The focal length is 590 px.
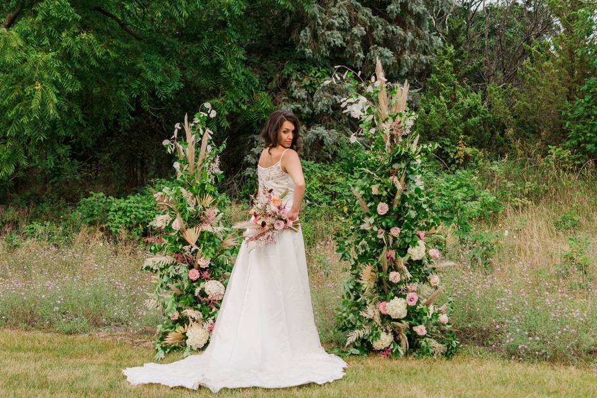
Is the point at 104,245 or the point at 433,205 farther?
the point at 104,245

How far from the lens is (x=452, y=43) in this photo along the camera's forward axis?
15.1 m

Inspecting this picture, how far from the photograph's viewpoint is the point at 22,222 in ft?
36.4

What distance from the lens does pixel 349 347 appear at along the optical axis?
5.58 metres

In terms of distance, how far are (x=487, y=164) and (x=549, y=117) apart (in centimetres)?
191

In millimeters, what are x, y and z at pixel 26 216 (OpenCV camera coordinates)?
(-5363, 338, 11518)

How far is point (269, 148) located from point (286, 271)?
42.6 inches

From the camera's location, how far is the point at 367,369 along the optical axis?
193 inches

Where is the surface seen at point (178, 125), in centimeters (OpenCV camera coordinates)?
(-120, -73, 585)

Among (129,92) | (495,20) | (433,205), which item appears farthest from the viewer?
(495,20)

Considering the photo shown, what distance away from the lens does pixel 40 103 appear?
803 centimetres

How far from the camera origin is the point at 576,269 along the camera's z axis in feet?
22.9

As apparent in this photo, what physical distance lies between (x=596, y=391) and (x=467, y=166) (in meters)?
8.21

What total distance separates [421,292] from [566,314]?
138cm

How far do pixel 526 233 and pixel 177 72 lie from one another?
6397 millimetres

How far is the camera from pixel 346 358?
5.29 m

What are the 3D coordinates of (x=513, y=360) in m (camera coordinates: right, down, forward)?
(1.86, 1.40, 5.10)

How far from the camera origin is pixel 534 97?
12.8m

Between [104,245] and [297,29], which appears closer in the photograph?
[104,245]

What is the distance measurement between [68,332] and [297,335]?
110 inches

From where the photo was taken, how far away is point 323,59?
483 inches

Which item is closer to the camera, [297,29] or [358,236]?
[358,236]

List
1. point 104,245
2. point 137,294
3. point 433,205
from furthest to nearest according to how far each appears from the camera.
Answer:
point 104,245 > point 137,294 > point 433,205
